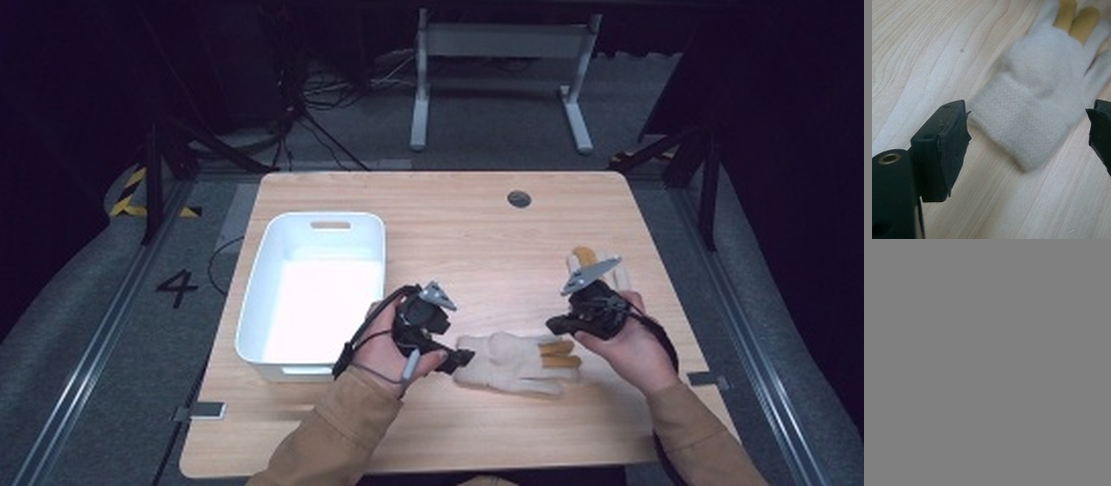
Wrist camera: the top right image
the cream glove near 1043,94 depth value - 7 in.
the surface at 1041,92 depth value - 7 in.
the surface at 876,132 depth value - 7 in.
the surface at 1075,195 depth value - 7 in.
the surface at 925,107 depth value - 7 in.
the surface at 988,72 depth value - 8 in.
